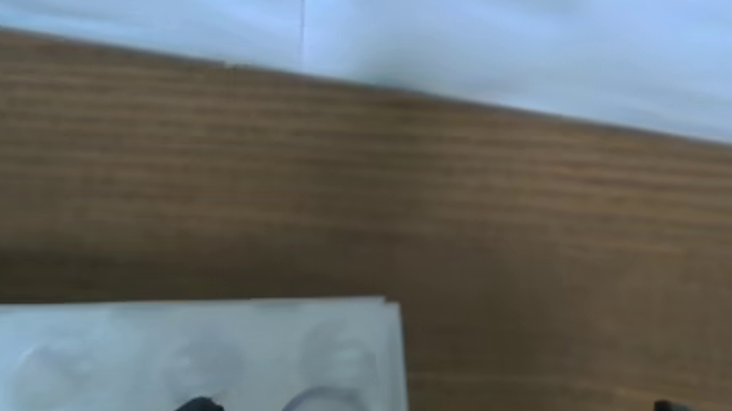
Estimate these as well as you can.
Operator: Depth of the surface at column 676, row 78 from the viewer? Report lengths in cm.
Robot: From where the picture was taken, the surface at column 676, row 78 is about 28.3 centimetres away.
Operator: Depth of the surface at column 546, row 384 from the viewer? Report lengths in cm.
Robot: From where the picture was taken, the surface at column 546, row 384 is about 24.2 centimetres away.
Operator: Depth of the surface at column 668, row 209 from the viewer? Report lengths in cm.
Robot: From where the picture was taken, the surface at column 668, row 209 is about 29.0 centimetres away.
